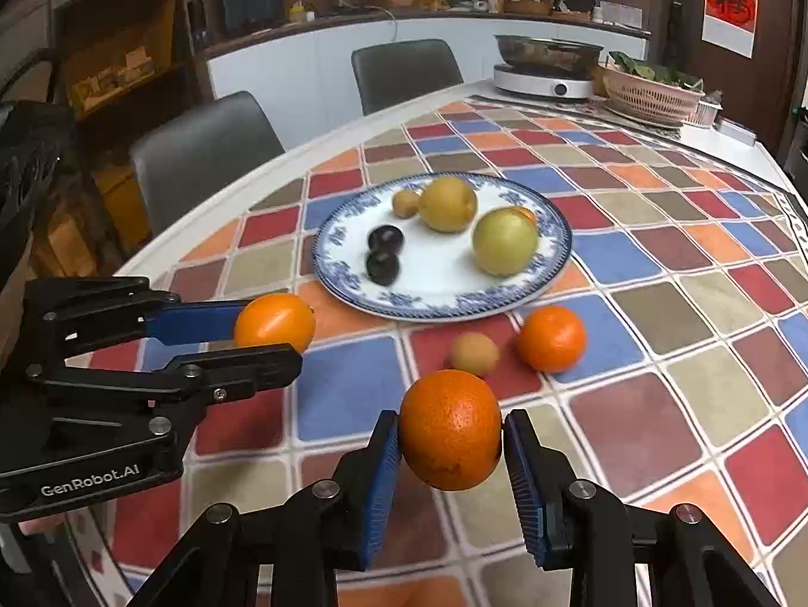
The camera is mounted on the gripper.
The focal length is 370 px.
Does reaching the tangerine at (448, 429) with the camera take a longer move than reaching the small tan fruit at (406, 201)?
Answer:
no
A shout from the camera bounces off each object. Which of the small tan fruit at (406, 201) or the tangerine at (448, 429) sends its echo back quicker?
Answer:
the tangerine
Discarding the one that sits higher in the picture, which of the tangerine at (448, 429) or the small tan fruit at (406, 201) is kept?
Answer:
the tangerine
